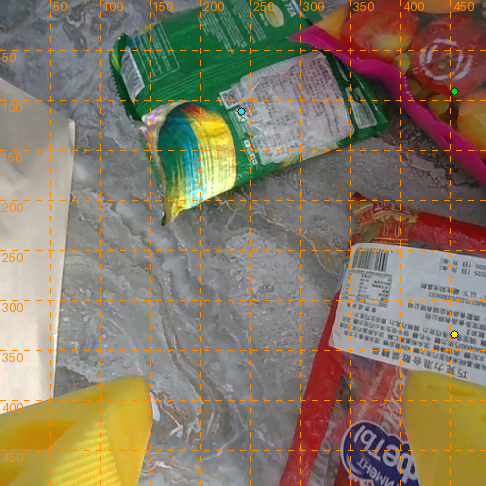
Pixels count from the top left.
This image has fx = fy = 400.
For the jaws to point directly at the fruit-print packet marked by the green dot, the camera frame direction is up.
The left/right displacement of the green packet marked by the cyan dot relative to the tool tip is 0.8 in left.
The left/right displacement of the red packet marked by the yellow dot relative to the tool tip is 3.4 in right.
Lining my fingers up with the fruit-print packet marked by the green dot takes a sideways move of 3.7 in right.
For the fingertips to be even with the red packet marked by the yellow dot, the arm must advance 3.2 in.
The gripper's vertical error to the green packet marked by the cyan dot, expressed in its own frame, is 1.7 in up.
